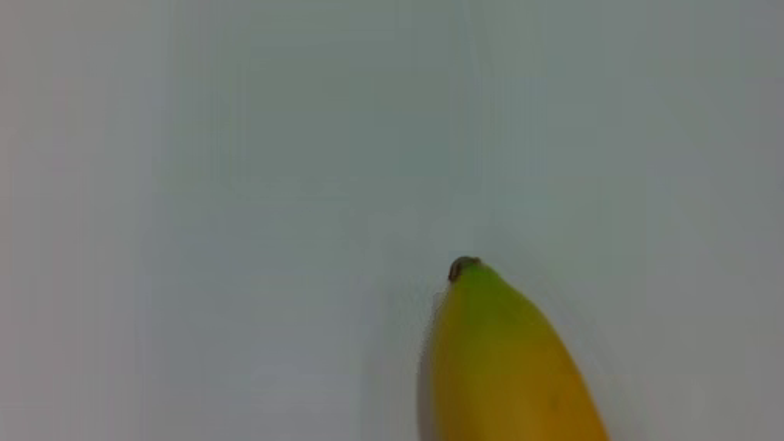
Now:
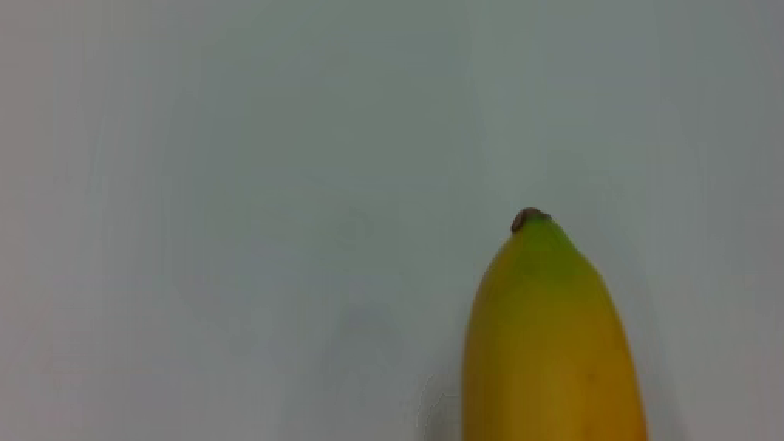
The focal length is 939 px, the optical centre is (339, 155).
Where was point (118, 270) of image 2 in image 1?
[184, 166]
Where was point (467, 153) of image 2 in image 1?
[533, 69]
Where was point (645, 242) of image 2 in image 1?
[711, 163]
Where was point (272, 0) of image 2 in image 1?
out of view
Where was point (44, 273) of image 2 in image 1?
[112, 166]
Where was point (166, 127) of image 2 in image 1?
[232, 30]
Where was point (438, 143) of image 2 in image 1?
[504, 57]
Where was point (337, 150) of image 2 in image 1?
[402, 60]
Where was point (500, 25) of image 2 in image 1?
out of view
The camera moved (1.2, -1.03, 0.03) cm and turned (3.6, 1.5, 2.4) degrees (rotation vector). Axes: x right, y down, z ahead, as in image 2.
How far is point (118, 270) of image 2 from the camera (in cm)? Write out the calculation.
Match in image 1: (184, 166)
Lens distortion: small
Corrected for the turn = (184, 166) rotated by (-3.6, -1.5, -2.4) degrees = (160, 232)
Disparity in x = 160 - 118 = 42 px
Pixels from centre = 160 - 339 = -179 px
Depth = (focal length * move right - pixels from centre * move ahead) / disparity = (939 * 1.2 - (-179) * 0.03) / 42 = (1126.8 - (-5.37)) / 42 = 1132.17 / 42 = 27.0 cm
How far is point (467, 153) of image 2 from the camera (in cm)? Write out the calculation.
Match in image 1: (533, 69)
Lens distortion: small
Corrected for the turn = (533, 69) rotated by (-3.6, -1.5, -2.4) degrees = (504, 121)
Disparity in x = 504 - 467 = 37 px
Pixels from centre = 504 - 339 = 165 px
Depth = (focal length * move right - pixels from centre * move ahead) / disparity = (939 * 1.2 - 165 * 0.03) / 37 = (1126.8 - 4.95) / 37 = 1121.85 / 37 = 30.3 cm
